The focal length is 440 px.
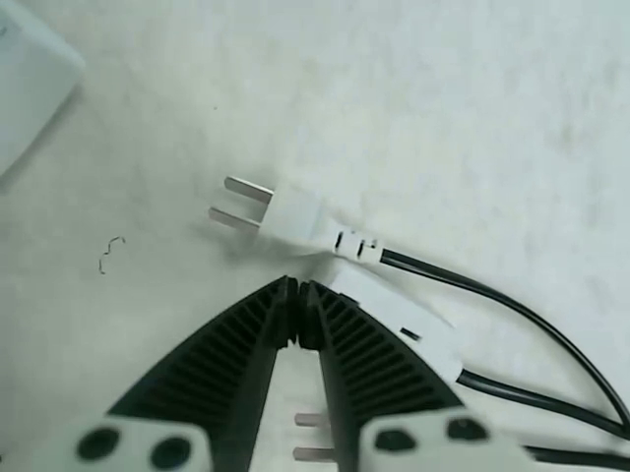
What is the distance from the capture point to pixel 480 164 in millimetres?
153

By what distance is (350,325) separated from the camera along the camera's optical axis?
109mm

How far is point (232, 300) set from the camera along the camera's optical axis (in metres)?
0.154

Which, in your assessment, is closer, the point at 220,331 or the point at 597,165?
the point at 220,331

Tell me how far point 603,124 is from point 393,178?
75 mm

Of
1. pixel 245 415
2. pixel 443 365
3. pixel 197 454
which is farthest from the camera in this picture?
pixel 443 365

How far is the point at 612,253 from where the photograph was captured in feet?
0.517

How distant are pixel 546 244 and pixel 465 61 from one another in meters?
0.069

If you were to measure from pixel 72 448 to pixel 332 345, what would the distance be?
5.3cm

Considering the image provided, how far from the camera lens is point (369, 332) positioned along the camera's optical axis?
10.6 cm

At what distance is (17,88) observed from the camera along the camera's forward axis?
131 millimetres

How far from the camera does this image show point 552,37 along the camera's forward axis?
150 millimetres

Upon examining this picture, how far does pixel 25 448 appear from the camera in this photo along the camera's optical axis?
0.154 m

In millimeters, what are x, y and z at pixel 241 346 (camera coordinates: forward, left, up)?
(103, 19, -26)

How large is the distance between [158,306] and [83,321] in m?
0.026

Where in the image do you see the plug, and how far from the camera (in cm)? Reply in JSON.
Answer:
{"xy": [286, 211], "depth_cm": 13.7}

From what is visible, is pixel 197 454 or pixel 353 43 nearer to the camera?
pixel 197 454

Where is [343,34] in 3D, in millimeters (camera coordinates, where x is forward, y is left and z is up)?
(148, -7, 67)
